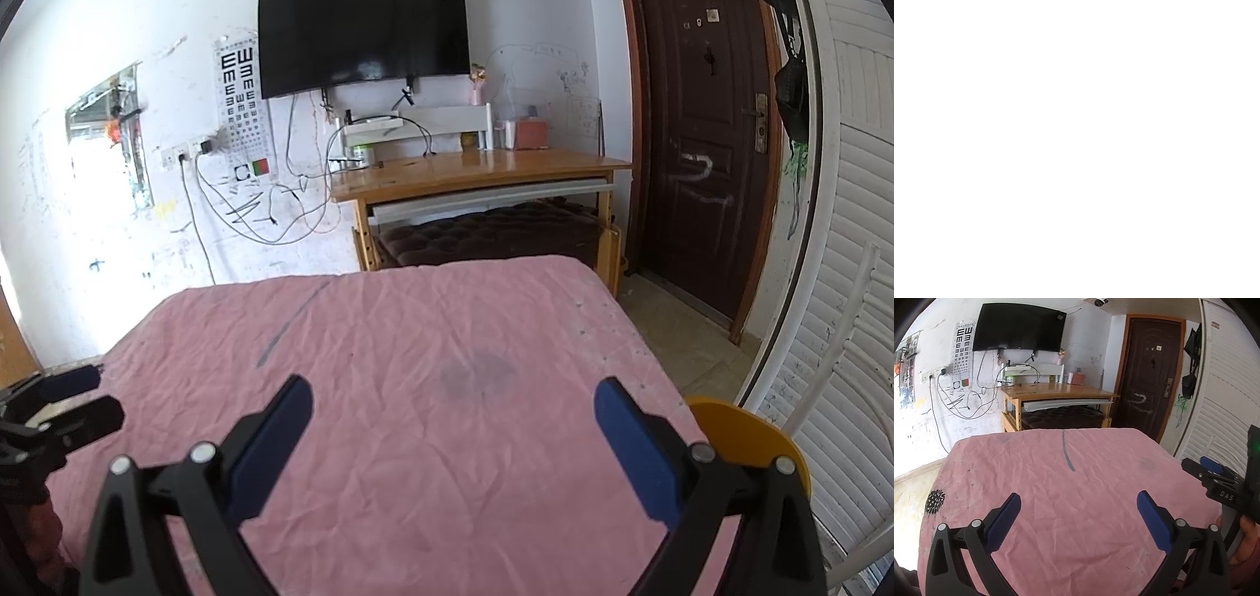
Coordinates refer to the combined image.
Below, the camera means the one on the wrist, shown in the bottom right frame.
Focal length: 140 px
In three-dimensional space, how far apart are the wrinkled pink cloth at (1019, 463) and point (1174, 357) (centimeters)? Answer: Estimated: 195.2 cm.
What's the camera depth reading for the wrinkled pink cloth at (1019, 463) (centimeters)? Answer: It's about 23.9 cm away.
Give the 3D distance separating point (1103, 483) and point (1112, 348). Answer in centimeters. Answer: I'd say 222.3 cm.
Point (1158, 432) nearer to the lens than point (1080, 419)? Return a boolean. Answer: False
